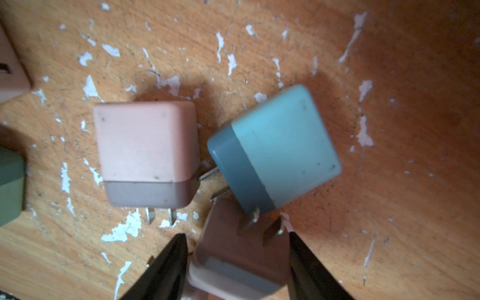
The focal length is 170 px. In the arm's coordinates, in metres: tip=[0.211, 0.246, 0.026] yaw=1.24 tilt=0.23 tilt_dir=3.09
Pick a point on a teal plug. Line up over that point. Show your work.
Teal plug: pixel (283, 145)
Where the gripper would land: (237, 224)
Error right in the picture ≈ 0.020 m
Error up in the picture ≈ 0.056 m
Picture right, in the arm's axes = (cos(yaw), sin(yaw)) = (cos(1.24), sin(1.24)) = (0.325, 0.946)
Picture up, in the arm's axes = (-sin(yaw), cos(yaw)) = (-0.946, 0.325)
Move = error right × picture right + error up × picture up = 0.020 × (0.325, 0.946) + 0.056 × (-0.946, 0.325) = (-0.046, 0.037) m
Goal = tip + move = (0.211, 0.246) + (-0.046, 0.037) = (0.165, 0.283) m
Length of the move = √((-0.046)² + 0.037²) = 0.059 m
Lined up before the move (within 0.02 m)? 0.059 ≥ 0.02, so no
